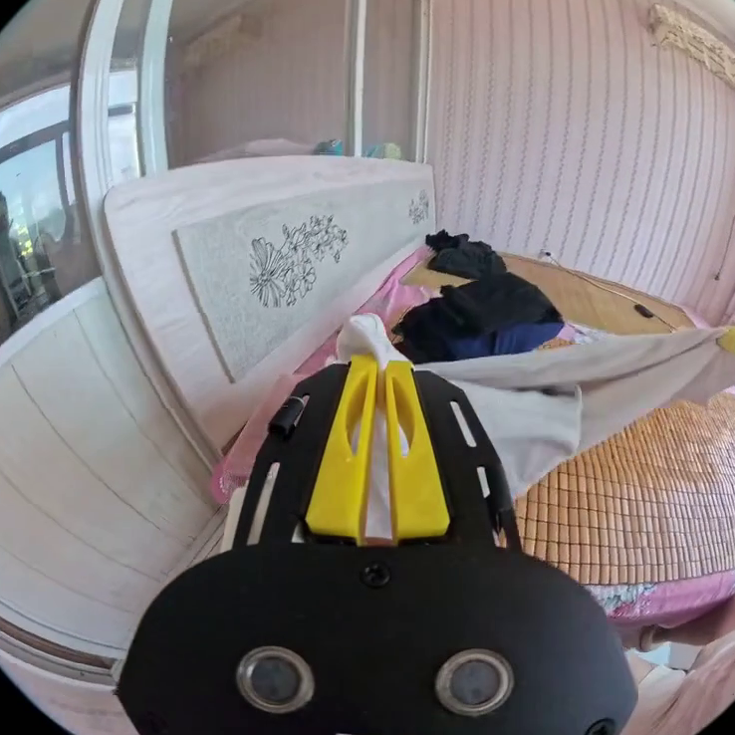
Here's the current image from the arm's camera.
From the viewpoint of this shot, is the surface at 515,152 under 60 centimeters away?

No

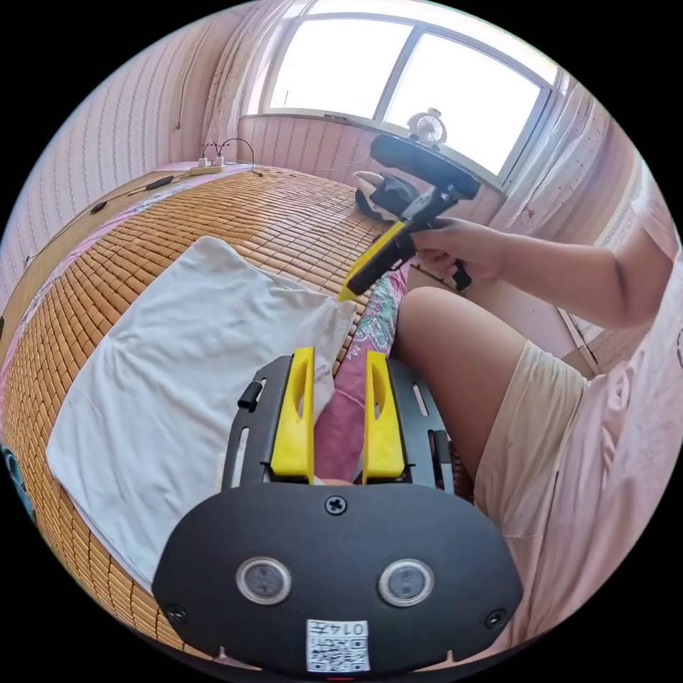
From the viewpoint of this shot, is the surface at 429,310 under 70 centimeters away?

Yes

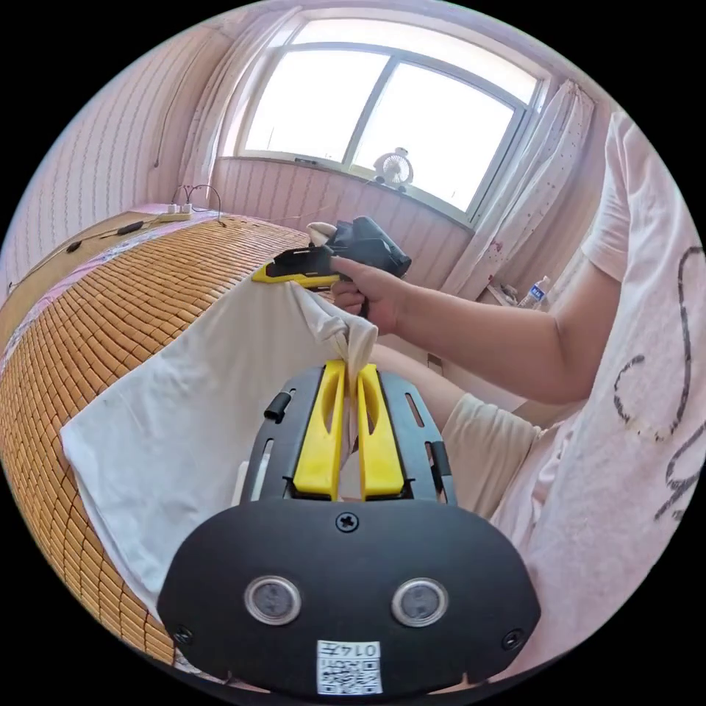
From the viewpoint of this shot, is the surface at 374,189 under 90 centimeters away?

No

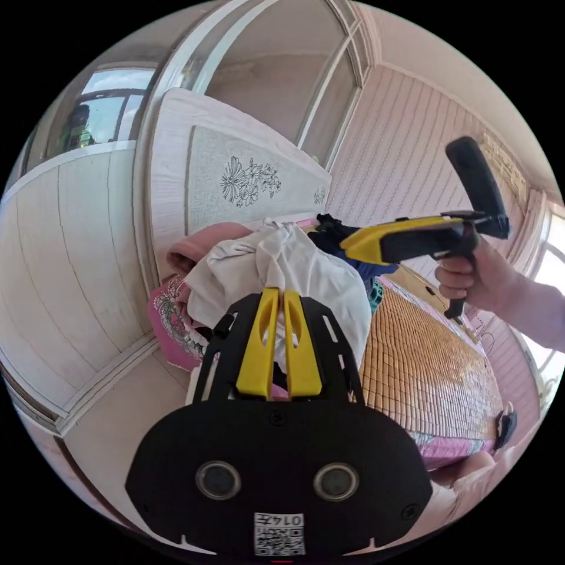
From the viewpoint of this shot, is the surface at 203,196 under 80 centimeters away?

Yes

